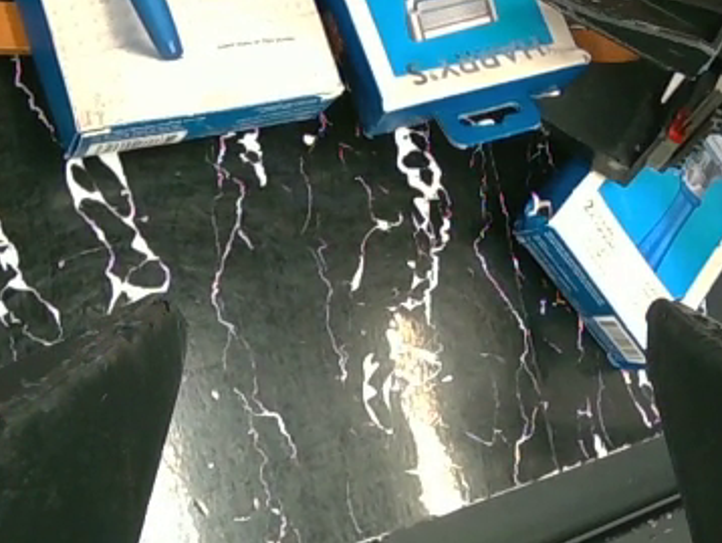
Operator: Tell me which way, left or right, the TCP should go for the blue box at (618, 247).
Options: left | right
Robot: right
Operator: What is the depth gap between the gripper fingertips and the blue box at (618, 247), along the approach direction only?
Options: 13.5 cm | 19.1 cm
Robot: 19.1 cm
